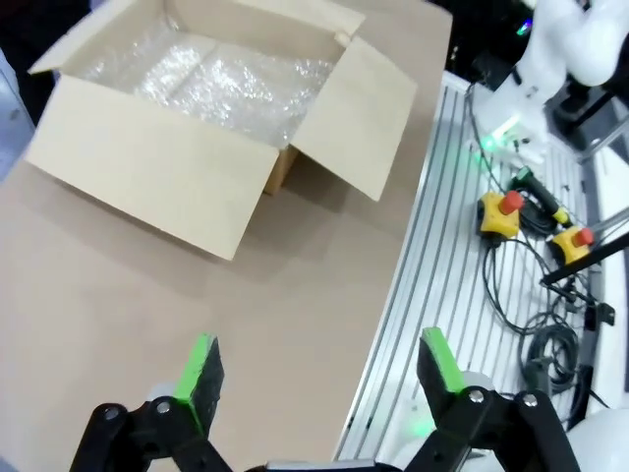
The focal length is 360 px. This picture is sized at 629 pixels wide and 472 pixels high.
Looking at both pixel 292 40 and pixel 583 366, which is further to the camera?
pixel 583 366

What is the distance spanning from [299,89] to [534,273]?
0.609 meters

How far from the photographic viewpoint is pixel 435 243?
0.653 metres

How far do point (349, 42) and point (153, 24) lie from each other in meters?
0.355

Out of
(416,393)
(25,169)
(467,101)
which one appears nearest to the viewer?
(25,169)

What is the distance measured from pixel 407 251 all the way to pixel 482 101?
48.8 cm

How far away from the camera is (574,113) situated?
80.10 inches

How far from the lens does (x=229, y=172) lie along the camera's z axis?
368 mm

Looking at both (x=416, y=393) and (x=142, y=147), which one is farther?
(x=416, y=393)

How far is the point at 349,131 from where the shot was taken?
403mm

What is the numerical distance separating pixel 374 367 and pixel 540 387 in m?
0.328

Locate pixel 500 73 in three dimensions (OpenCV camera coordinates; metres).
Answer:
(1.226, -1.102, 1.935)

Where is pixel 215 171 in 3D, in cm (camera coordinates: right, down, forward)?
(-10.5, -7.5, 36.7)

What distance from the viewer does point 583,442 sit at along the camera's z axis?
33.7cm

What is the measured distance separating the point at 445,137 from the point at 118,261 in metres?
0.717

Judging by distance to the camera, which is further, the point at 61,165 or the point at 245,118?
the point at 245,118

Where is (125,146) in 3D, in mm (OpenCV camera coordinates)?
(-218, -110, 364)

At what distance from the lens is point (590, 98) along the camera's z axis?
201.0 centimetres

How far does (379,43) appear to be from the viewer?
0.622 meters

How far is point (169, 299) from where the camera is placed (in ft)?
1.271

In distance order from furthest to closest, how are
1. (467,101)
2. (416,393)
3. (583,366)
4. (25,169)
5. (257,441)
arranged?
(467,101)
(583,366)
(416,393)
(25,169)
(257,441)

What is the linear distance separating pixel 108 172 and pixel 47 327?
207mm

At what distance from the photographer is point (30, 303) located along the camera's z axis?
0.346 metres
